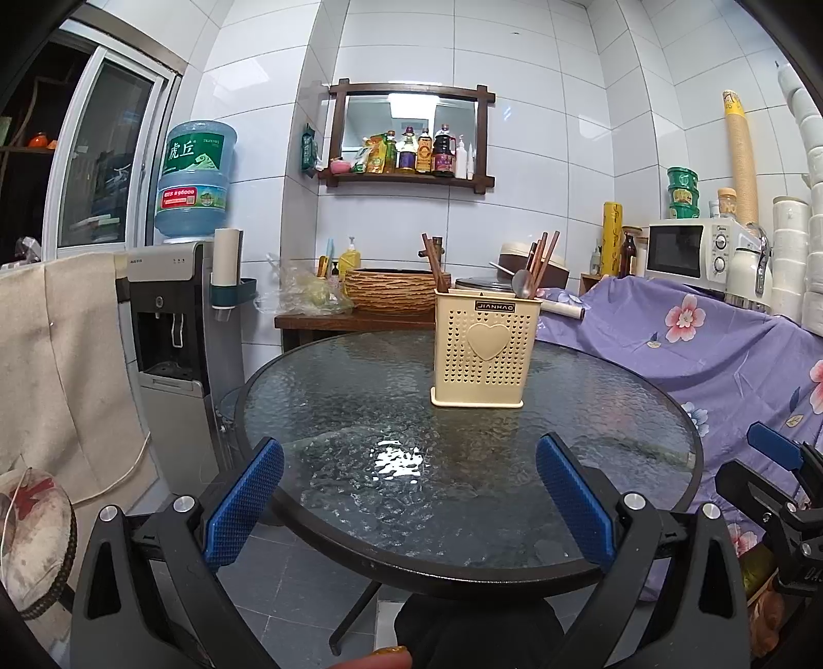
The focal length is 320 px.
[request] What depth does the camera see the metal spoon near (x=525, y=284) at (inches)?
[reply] 16.6 in
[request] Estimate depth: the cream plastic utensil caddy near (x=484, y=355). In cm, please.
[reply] 41.1 cm
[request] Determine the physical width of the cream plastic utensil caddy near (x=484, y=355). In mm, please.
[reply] 132 mm
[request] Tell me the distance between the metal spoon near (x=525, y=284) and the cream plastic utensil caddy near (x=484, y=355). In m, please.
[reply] 0.120 m
